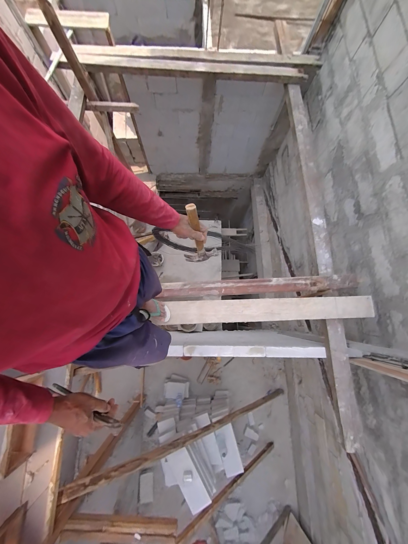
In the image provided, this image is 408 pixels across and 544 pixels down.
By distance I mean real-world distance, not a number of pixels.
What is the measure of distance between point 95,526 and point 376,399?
2.032 metres

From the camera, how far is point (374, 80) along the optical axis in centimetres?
157.0

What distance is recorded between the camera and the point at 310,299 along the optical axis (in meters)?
1.442

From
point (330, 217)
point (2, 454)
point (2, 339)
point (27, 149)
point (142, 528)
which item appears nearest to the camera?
point (27, 149)

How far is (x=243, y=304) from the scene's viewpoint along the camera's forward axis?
1.432 m

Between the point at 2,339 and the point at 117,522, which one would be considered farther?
the point at 117,522

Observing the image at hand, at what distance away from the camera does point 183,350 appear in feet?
4.890

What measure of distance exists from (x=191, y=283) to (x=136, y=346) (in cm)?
85.7

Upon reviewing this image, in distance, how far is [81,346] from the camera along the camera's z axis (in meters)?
0.398

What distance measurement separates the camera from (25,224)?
17.5 centimetres

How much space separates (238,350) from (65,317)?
1392 millimetres

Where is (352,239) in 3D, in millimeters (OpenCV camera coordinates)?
(1288, -283, 1769)

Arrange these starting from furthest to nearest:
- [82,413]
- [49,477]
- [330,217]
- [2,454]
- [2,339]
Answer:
1. [330,217]
2. [49,477]
3. [2,454]
4. [82,413]
5. [2,339]

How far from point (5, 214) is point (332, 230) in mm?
2350

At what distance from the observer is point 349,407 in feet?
4.483

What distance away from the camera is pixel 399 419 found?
137.8 centimetres

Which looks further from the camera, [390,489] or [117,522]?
[390,489]

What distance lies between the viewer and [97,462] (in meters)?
1.576

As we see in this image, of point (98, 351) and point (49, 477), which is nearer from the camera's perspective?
point (98, 351)

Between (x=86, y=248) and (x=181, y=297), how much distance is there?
1166 mm

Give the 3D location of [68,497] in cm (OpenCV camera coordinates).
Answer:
(-84.0, 140.2, 127.1)

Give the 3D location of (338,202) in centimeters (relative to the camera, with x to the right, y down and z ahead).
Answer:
(128.3, -65.8, 194.5)

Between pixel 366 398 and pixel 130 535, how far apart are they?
183.3cm
